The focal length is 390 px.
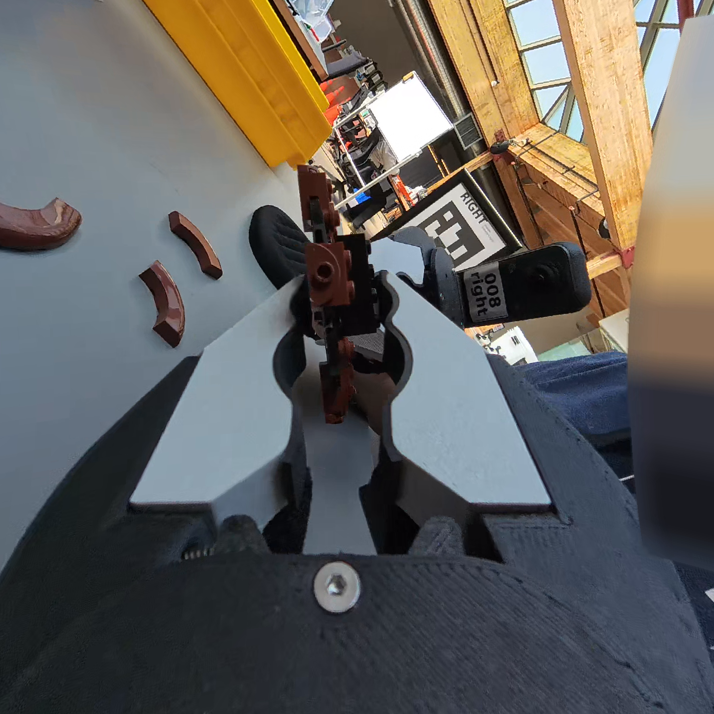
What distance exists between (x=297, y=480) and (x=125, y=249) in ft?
0.664

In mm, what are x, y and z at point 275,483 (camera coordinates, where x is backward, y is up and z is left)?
(-74, -22, 15)

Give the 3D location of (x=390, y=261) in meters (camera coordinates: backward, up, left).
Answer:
(-0.208, 0.053, -0.018)

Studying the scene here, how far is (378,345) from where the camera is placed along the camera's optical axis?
7.60 inches

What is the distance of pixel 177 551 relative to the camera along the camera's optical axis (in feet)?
0.200

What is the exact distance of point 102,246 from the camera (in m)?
0.204

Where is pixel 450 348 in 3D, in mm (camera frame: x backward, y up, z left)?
(-97, 3, -23)

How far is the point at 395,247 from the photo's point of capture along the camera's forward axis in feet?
0.707

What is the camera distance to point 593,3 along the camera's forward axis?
11.149 feet

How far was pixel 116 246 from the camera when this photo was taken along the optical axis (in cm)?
21.3

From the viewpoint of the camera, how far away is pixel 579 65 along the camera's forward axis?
3754 millimetres

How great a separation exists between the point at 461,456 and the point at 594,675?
3.2cm

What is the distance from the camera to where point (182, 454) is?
0.241 feet

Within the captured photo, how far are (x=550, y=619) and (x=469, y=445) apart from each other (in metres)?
0.028

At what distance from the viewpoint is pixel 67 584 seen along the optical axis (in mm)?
58
